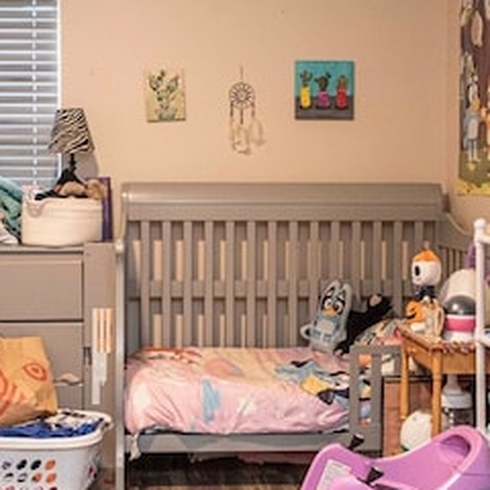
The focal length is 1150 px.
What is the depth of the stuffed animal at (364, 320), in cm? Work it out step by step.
Edge pixels: (335, 347), (390, 300)
Physical size ≈ 28.8 cm
Size in the image = √((390 − 335)² + (347 − 300)²) = 72 px
Depth = focal length × physical size / size in the image = 1150 × 28.8 / 72 = 460.0 cm
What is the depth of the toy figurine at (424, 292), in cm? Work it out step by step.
Edge pixels: (428, 246), (419, 328)
Physical size ≈ 28.4 cm
Size in the image = √((428 − 419)² + (328 − 246)²) = 82 px
Depth = focal length × physical size / size in the image = 1150 × 28.4 / 82 = 398.3 cm
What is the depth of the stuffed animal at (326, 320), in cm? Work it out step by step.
Edge pixels: (349, 283), (314, 350)
Physical size ≈ 29.9 cm
Size in the image = √((349 − 314)² + (350 − 283)²) = 76 px
Depth = focal length × physical size / size in the image = 1150 × 29.9 / 76 = 452.4 cm
